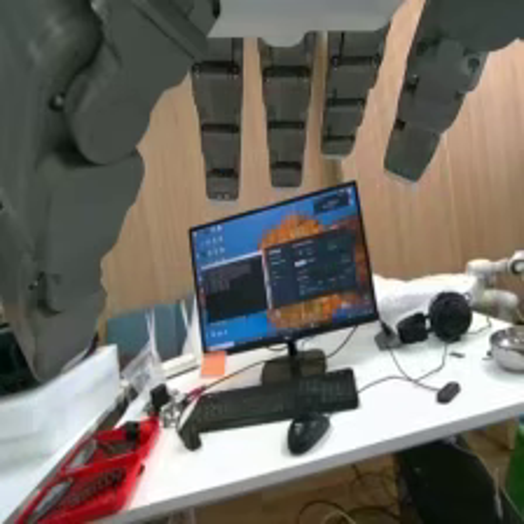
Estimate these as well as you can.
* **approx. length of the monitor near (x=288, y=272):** 53.7 centimeters
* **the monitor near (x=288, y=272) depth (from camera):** 99.7 centimeters
